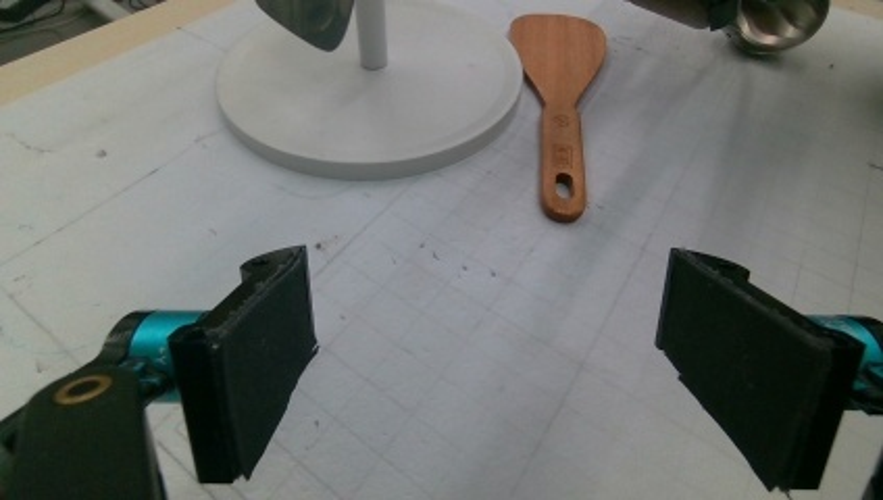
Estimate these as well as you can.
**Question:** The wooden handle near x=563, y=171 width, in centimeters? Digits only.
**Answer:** 2.3

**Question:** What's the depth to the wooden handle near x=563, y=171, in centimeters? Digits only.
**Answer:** 25.8

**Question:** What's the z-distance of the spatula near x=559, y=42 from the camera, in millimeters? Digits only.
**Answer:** 346

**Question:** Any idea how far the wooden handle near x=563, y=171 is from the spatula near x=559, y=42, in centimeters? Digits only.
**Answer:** 14.6

